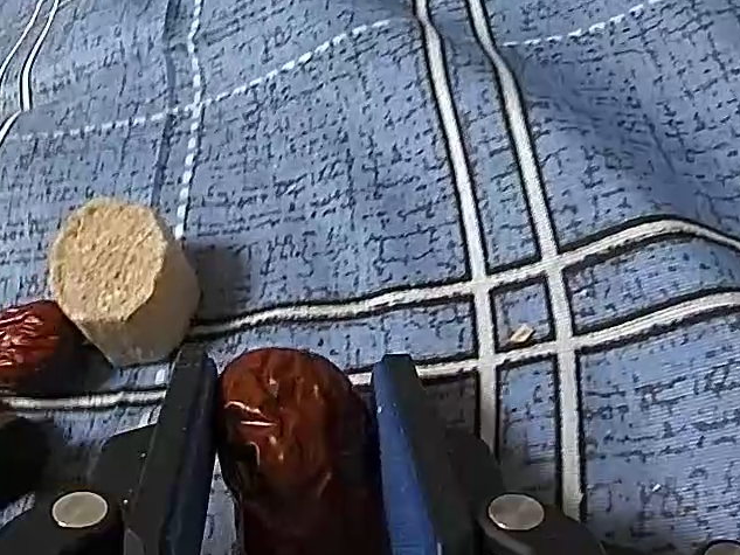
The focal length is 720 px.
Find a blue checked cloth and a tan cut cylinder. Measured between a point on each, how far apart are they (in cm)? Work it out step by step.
Blue checked cloth: pixel (721, 206), depth ~ 11.8 cm
Tan cut cylinder: pixel (124, 279), depth ~ 14.4 cm
Difference in the image plane ~ 11.7 cm
Depth difference = 14.4 - 11.8 = 2.6 cm
Distance = sqrt(difference in the image plane**2 + depth difference**2) = sqrt(11.7**2 + 2.6**2) = 12.0 cm
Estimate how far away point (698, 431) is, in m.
0.10
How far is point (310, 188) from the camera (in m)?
0.16
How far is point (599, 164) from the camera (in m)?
0.13
